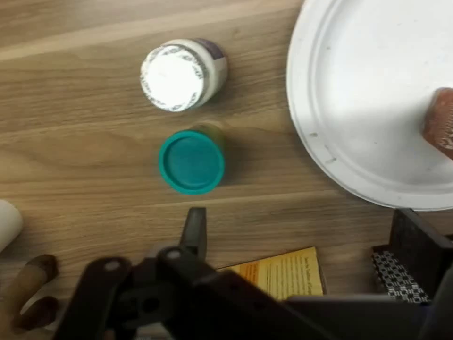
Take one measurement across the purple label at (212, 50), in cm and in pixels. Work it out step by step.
Physical size ≈ 2.1 cm
Edge pixels: (199, 38), (221, 58)
Size in the image = √((221 − 199)² + (58 − 38)²) = 30 px
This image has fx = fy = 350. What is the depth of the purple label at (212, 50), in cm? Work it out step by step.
Distance from the camera = focal length × physical size / size in the image = 350 × 2.1 / 30 = 24.5 cm
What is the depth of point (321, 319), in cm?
8.8
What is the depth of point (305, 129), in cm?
27.3
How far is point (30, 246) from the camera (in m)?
0.379
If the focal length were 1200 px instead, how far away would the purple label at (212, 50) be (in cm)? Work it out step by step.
Distance from the camera = focal length × physical size / size in the image = 1200 × 2.1 / 30 = 84.0 cm
